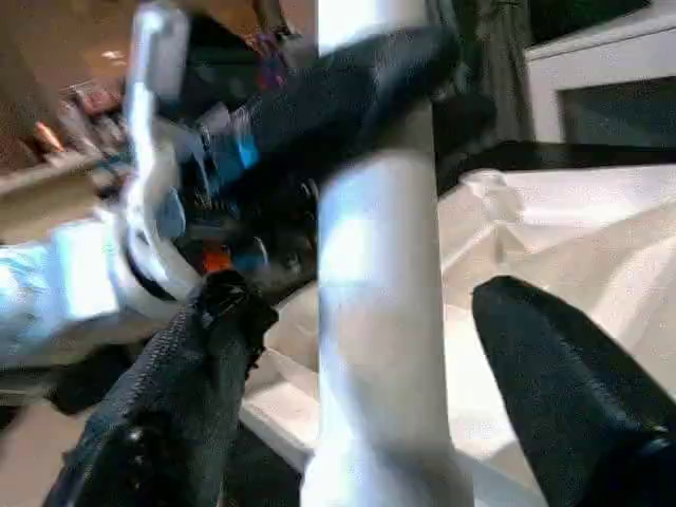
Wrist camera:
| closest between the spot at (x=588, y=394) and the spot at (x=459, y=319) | the spot at (x=588, y=394) |
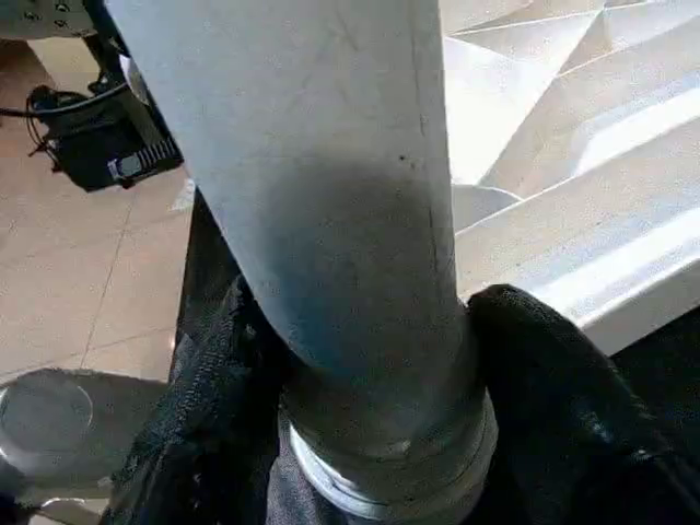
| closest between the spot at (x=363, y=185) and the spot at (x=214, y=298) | the spot at (x=363, y=185) |
